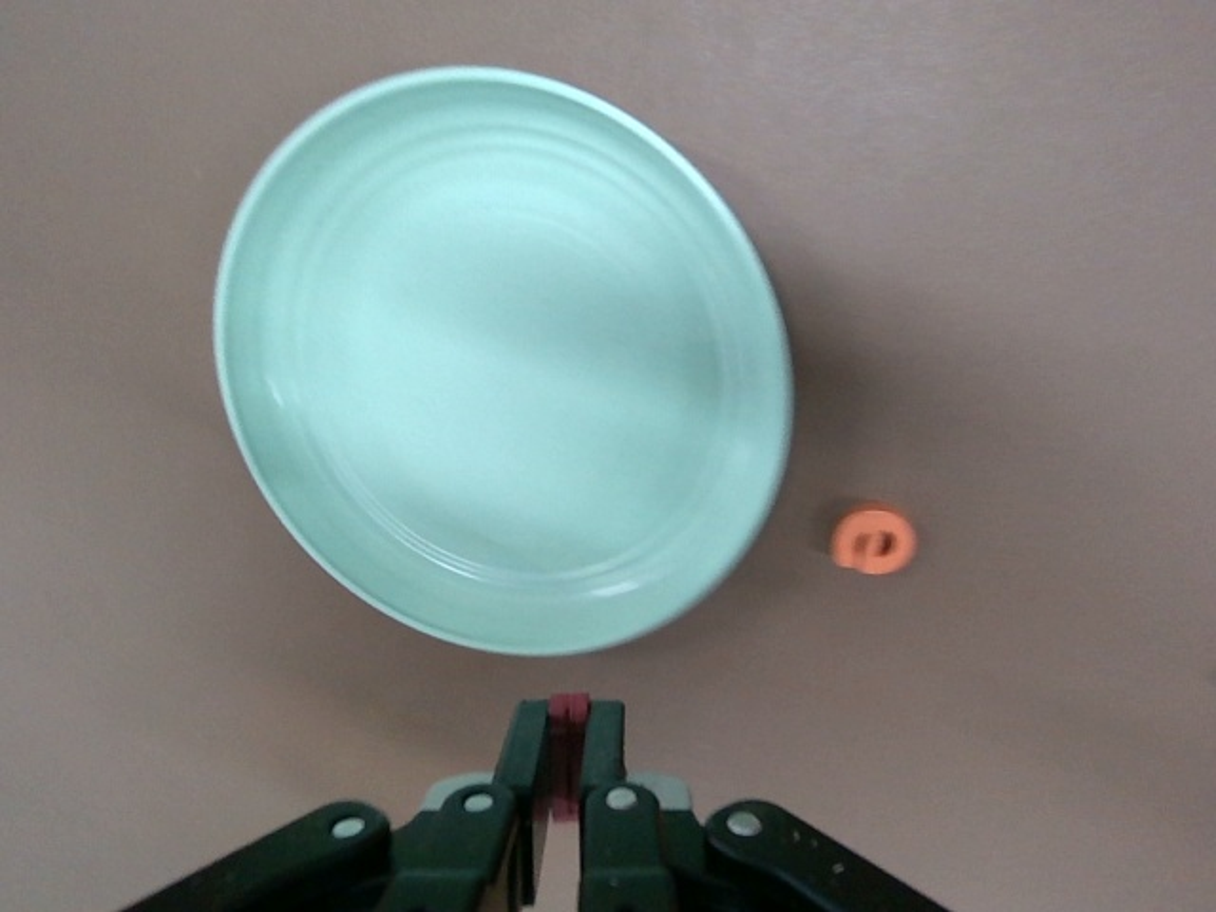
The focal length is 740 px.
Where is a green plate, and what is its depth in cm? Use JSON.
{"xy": [504, 356], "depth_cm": 26.0}
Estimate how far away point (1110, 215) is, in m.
0.21
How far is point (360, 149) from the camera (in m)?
0.23
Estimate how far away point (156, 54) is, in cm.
24.7
